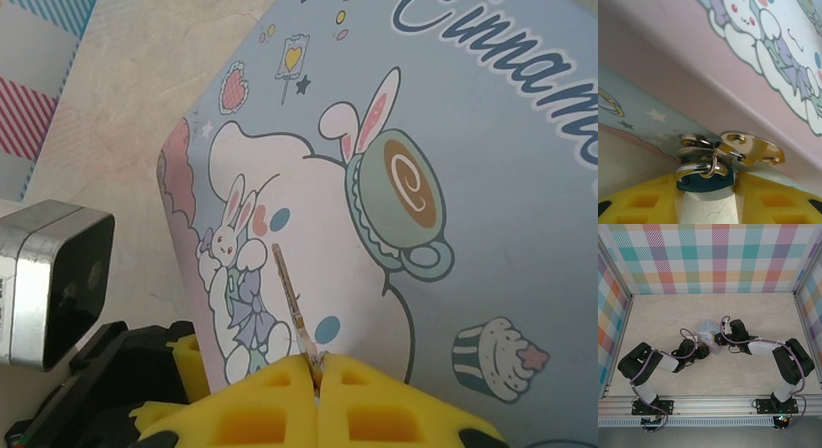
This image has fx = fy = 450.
Q1. The tin lid at (520, 166) is how far from the key at (288, 292)? Measure in inches. Reply in plain English.
A1. The real-world distance between the key at (288, 292) and the tin lid at (520, 166) is approximately 2.4 inches.

Q2. The surface at (36, 262) is how far from the surface at (131, 279)? Measure in inches. Reply in plain English.
A2. The real-world distance between the surface at (131, 279) and the surface at (36, 262) is approximately 8.0 inches.

Q3. The surface at (173, 102) is how far from the surface at (480, 34)? Measure in inches. Reply in plain English.
A3. The real-world distance between the surface at (480, 34) and the surface at (173, 102) is approximately 11.3 inches.

Q4. The surface at (42, 171) is how far from the surface at (555, 48)? Measure in inches. Reply in plain English.
A4. The real-world distance between the surface at (555, 48) and the surface at (42, 171) is approximately 21.7 inches.

